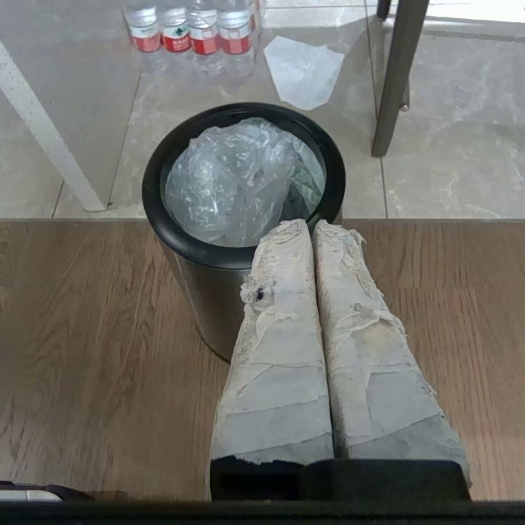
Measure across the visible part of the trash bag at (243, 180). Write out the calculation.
Real span ~ 17.1 cm
Opposite edges: (173, 217), (308, 147)
Apparent span = sqrt((308 - 173)**2 + (217 - 147)**2) = 152 px
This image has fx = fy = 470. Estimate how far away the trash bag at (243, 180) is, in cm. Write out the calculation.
Depth = focal length * real span / apparent span = 470 * 17.1 / 152 = 52.9 cm
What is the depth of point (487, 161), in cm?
88.9
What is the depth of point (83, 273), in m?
0.821
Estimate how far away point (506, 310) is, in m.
0.747
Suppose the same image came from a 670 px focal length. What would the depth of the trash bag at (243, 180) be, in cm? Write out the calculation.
Depth = focal length * real span / apparent span = 670 * 17.1 / 152 = 75.4 cm
